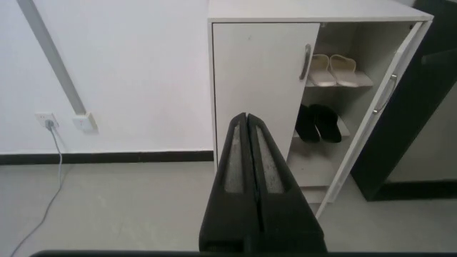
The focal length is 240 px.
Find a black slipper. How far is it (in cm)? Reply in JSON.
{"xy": [325, 117], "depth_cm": 74.3}
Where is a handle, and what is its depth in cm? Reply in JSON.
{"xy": [376, 111], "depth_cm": 58.6}
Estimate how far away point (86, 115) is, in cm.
82.7
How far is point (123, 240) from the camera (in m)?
0.769
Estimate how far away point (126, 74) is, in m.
0.745
